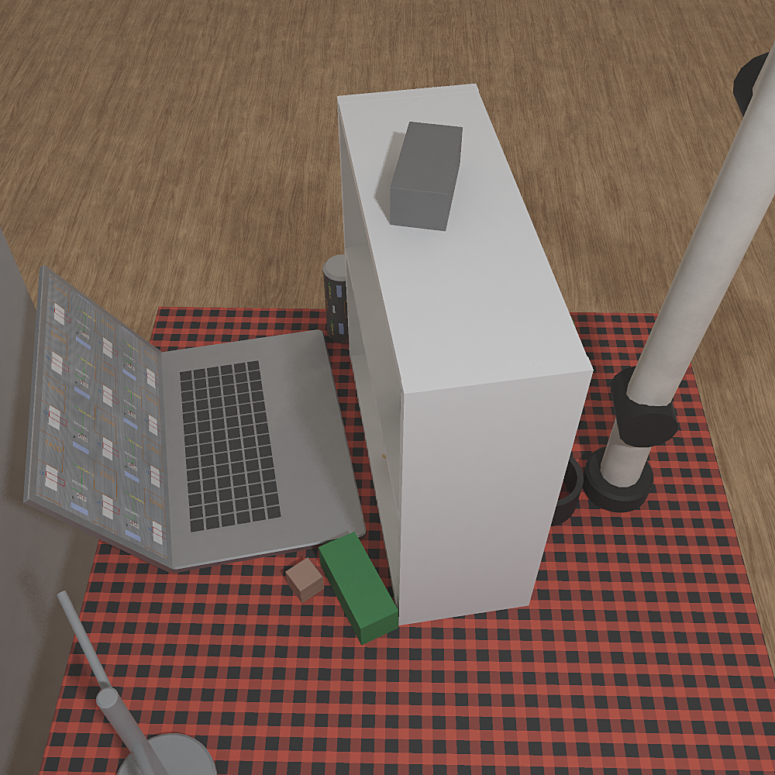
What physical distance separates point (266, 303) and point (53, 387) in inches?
48.66

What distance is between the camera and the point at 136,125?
272.4cm

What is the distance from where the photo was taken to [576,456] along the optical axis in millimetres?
1175

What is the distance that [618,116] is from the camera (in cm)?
275.4

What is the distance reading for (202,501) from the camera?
1116 mm

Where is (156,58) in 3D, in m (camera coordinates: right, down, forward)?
(-0.771, -1.101, 2.968)

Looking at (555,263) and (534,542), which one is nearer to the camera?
(534,542)

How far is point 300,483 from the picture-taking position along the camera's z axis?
113.4 cm

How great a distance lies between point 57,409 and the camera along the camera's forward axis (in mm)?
1006

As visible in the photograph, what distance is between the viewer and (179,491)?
112.5cm

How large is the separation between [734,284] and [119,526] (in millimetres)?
1796

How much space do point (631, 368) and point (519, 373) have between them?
352mm

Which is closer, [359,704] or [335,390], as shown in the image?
[359,704]

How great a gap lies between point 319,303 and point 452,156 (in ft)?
4.685

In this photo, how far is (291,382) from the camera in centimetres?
124.1

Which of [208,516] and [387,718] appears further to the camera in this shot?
[208,516]

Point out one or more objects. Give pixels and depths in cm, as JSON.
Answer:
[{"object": "block", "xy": [425, 176], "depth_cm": 80.5}]

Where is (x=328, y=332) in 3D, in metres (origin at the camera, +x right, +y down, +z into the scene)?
(-0.087, -0.081, 1.303)
